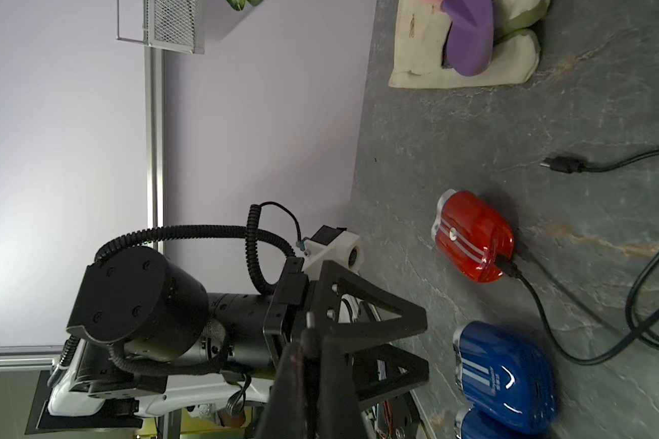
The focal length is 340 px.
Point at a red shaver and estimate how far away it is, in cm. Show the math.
Position in the image: (470, 229)
Opposite edges: (449, 258), (495, 211)
Span in the image = sqrt((495 - 449)^2 + (258 - 211)^2) = 66 px
Actual span ≈ 5.0 cm
Depth = focal length * actual span / span in the image = 340 * 5.0 / 66 = 25.8 cm
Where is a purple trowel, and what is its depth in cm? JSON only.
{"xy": [470, 7], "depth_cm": 30.2}
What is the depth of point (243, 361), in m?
0.25
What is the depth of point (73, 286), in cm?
70.6
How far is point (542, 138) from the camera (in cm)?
23.5
